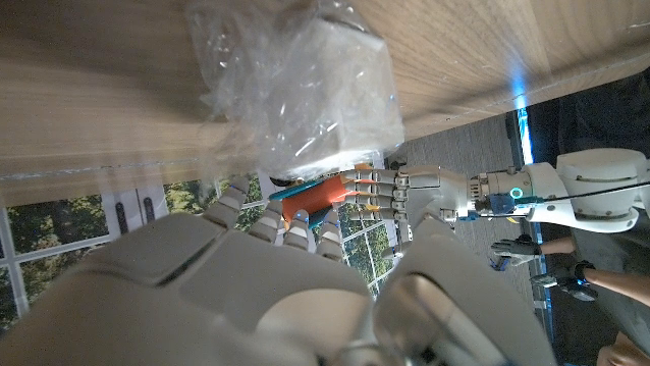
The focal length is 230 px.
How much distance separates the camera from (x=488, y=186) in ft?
1.042

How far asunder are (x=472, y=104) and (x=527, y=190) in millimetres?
181

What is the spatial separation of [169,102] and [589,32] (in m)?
0.342

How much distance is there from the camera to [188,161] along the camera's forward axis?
34.3 centimetres

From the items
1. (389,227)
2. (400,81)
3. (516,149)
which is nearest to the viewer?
(400,81)

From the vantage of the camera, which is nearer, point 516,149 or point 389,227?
point 389,227

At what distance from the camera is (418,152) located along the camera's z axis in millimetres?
1914

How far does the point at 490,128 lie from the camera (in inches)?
61.65

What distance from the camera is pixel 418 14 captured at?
0.120m

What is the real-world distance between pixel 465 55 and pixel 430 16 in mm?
84

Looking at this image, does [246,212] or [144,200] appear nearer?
[144,200]

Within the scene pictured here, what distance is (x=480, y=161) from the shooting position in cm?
162.1

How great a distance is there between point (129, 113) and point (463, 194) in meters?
0.389

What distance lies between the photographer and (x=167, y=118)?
17.9 cm

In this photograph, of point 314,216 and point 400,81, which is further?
point 314,216

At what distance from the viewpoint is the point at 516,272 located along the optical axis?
162.7cm

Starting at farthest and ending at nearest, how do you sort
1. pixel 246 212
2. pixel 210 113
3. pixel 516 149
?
1. pixel 516 149
2. pixel 246 212
3. pixel 210 113

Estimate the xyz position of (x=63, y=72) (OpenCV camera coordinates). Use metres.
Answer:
(-0.118, -0.046, 0.106)

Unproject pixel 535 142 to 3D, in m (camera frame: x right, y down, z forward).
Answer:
(1.271, -0.226, 1.351)

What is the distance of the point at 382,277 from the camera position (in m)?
0.957

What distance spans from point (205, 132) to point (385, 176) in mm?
282

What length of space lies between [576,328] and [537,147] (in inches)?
45.64

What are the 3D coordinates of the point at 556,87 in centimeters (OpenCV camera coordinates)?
(42.8, -16.3, 41.6)
